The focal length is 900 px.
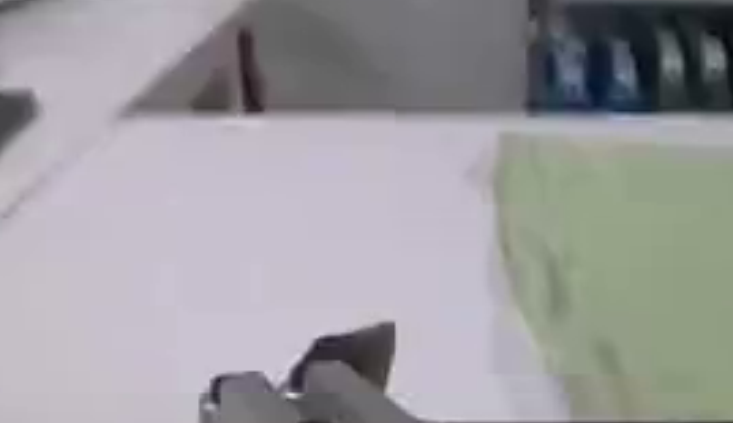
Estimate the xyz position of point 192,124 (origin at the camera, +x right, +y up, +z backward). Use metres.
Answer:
(-0.112, 0.059, -0.620)

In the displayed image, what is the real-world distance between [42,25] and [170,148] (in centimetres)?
35.6

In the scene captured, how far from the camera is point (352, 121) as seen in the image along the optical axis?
607 millimetres

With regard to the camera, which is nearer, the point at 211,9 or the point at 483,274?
the point at 483,274

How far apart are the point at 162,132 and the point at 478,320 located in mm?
301

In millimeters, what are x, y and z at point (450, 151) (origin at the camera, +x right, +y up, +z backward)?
(53, 37, -556)

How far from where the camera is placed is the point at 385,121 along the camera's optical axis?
60.4cm

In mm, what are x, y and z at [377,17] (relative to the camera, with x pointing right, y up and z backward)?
(26, 413, -1917)

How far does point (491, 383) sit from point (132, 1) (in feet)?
2.35

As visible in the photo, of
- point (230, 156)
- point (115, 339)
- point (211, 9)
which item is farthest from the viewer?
point (211, 9)

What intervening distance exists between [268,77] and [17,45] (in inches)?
48.06

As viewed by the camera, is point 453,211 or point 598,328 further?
point 453,211

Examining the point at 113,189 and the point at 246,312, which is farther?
the point at 113,189

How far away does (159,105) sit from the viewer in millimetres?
714

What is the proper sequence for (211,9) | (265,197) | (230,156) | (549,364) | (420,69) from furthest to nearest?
(420,69) > (211,9) > (230,156) > (265,197) > (549,364)

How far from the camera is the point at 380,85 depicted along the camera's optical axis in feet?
6.52

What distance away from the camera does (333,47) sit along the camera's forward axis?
1.97 meters

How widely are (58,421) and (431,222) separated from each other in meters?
0.20

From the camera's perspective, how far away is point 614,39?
1.45m

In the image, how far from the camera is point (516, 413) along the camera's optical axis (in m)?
0.34

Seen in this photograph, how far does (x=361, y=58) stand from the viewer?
1.97 m

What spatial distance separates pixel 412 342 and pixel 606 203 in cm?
15.5

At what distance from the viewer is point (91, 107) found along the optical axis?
667 mm
